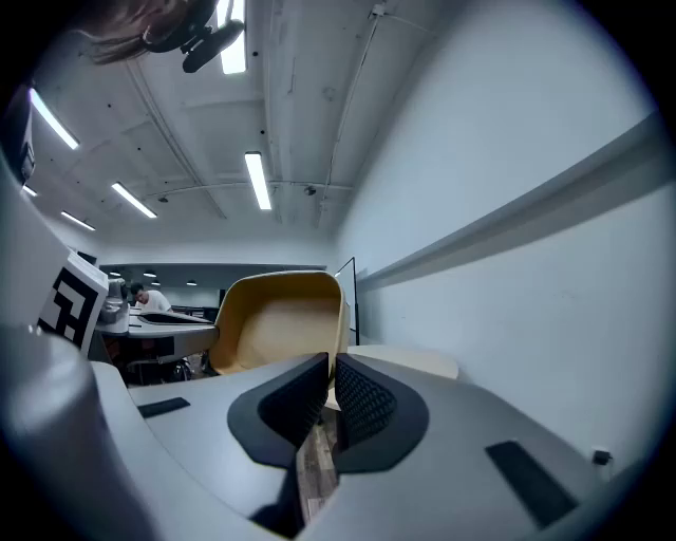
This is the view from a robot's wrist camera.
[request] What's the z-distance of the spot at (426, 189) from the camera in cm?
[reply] 97
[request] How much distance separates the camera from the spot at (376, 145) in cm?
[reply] 163
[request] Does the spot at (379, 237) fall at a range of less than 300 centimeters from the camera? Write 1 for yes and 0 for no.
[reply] 1
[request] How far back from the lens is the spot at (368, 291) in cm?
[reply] 227
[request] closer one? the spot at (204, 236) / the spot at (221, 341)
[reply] spot at (221, 341)
